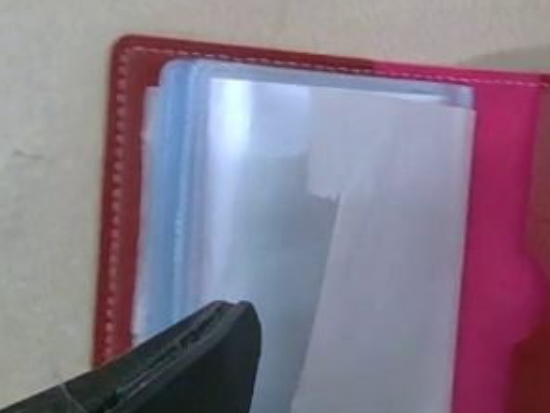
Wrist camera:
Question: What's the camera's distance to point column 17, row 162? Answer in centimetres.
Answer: It's about 19.3 centimetres away.

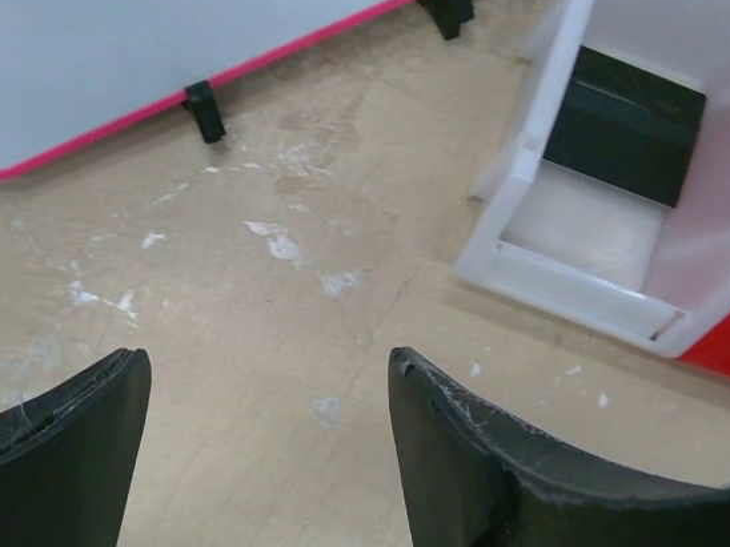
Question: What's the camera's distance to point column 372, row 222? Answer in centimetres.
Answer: It's about 32.4 centimetres away.

